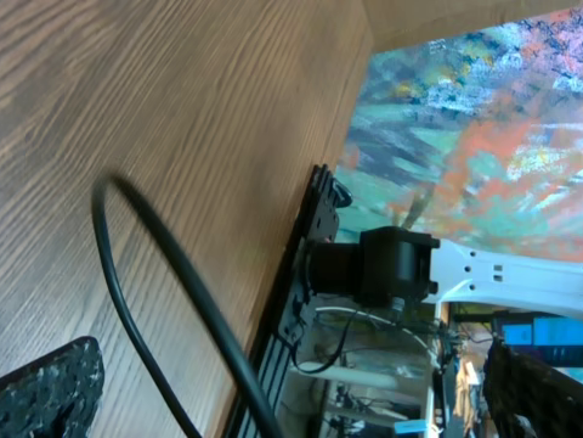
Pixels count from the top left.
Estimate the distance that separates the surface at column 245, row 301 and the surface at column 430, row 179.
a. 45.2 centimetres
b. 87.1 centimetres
b. 87.1 centimetres

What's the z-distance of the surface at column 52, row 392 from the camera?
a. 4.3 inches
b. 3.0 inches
b. 3.0 inches

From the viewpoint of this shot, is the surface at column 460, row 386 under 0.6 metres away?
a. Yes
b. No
b. No

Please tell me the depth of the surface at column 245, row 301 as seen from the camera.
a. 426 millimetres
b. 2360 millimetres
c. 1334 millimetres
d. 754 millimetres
a. 426 millimetres

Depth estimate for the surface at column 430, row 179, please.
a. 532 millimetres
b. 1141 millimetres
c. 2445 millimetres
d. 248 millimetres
b. 1141 millimetres

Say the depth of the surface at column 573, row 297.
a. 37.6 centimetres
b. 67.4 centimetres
a. 37.6 centimetres

